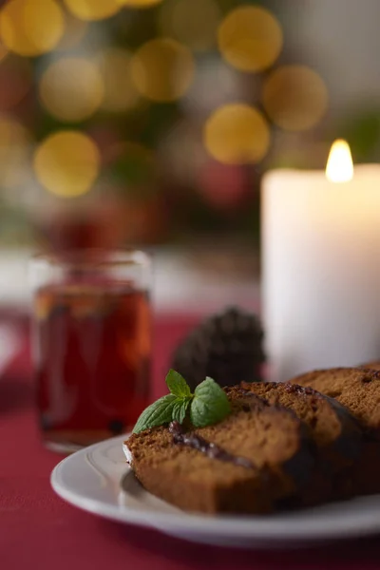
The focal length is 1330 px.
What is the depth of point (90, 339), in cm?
63.9
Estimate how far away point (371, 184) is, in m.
0.665
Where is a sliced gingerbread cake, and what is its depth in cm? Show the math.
Pixel: (227, 459)
Edges: (130, 465), (314, 453)
Apparent size = sqrt((314 - 130)^2 + (465 - 453)^2) = 184 px
Real size ≈ 6.6 cm
Depth = focal length * real size / apparent size = 1330 * 6.6 / 184 = 47.7 cm
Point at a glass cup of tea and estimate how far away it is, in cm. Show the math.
Pixel: (90, 343)
Edges: (83, 446), (96, 252)
Apparent size = sqrt((96 - 83)^2 + (446 - 252)^2) = 194 px
Real size ≈ 9.3 cm
Depth = focal length * real size / apparent size = 1330 * 9.3 / 194 = 63.8 cm
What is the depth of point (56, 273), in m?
0.632
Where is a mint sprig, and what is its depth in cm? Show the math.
Pixel: (184, 402)
Edges: (142, 413), (226, 396)
Apparent size = sqrt((226 - 142)^2 + (413 - 396)^2) = 86 px
Real size ≈ 3.3 cm
Depth = focal length * real size / apparent size = 1330 * 3.3 / 86 = 51.0 cm
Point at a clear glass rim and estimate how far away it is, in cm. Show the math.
Pixel: (92, 257)
Edges: (29, 259), (150, 257)
Apparent size = sqrt((150 - 29)^2 + (259 - 257)^2) = 121 px
Real size ≈ 5.8 cm
Depth = focal length * real size / apparent size = 1330 * 5.8 / 121 = 63.8 cm
